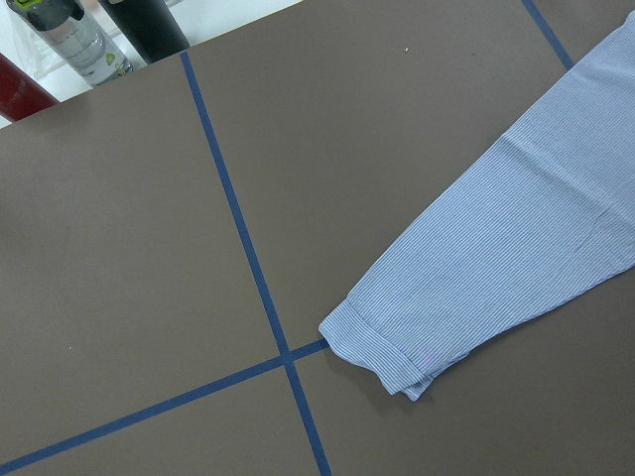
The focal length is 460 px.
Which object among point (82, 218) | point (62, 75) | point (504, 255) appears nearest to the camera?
point (504, 255)

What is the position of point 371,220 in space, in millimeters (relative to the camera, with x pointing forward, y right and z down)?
(493, 57, -22)

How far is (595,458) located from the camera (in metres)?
0.409

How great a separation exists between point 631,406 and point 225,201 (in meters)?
0.447

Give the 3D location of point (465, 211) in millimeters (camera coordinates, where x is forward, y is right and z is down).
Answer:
(483, 155, -30)

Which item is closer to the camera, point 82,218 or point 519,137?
point 519,137

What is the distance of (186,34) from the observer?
69.0 cm

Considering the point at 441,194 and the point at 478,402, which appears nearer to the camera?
the point at 478,402

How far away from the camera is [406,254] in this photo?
1.572ft

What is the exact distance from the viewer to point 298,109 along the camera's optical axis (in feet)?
1.770

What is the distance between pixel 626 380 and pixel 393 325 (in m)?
0.216

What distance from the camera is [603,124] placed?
48.6cm

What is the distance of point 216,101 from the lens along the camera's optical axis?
556mm

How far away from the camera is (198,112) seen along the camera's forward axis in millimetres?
556

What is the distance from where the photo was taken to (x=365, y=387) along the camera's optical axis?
0.451m

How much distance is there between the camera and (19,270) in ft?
1.749

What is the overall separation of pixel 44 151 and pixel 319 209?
0.357 meters

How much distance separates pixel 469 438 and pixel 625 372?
0.156 metres

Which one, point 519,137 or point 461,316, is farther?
point 519,137

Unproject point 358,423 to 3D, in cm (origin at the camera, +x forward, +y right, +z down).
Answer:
(44.3, 3.9, 17.6)

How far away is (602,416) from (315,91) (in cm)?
44.4

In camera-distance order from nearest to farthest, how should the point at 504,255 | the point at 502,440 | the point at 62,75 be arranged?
the point at 502,440
the point at 504,255
the point at 62,75

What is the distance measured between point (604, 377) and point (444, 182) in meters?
0.239
